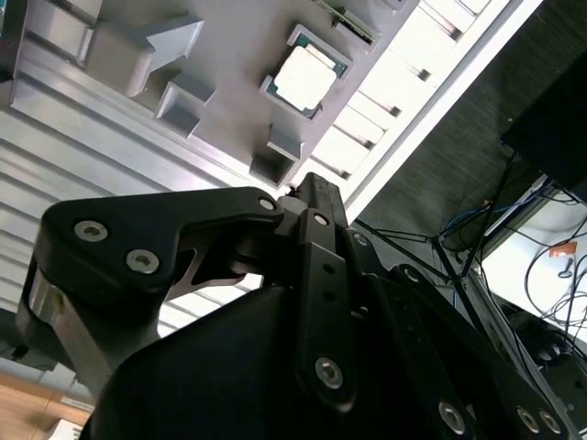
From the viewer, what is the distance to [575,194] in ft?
2.967

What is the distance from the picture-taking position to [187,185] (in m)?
0.391

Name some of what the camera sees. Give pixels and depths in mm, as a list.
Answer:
- cpu (304,76): 308 mm
- holder (229,55): 314 mm

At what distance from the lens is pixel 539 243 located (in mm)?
1278

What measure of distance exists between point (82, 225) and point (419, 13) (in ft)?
1.049

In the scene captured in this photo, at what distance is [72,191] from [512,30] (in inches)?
17.98

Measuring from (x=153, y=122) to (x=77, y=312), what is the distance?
0.321 meters

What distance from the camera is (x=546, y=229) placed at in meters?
1.245

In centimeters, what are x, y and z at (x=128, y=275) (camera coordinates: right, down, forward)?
(-3.1, 1.1, 6.8)

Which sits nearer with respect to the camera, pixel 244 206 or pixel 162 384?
pixel 162 384

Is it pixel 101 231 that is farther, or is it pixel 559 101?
pixel 559 101

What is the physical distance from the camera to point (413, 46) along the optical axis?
313mm

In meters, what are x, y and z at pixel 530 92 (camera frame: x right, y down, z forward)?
(0.747, -0.395, 1.126)

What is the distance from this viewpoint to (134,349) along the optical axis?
0.067 meters

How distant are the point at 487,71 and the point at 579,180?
1.382 ft

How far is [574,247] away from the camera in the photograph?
128.3cm

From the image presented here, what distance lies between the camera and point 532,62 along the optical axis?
42.51 inches

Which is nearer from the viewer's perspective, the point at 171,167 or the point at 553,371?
the point at 171,167
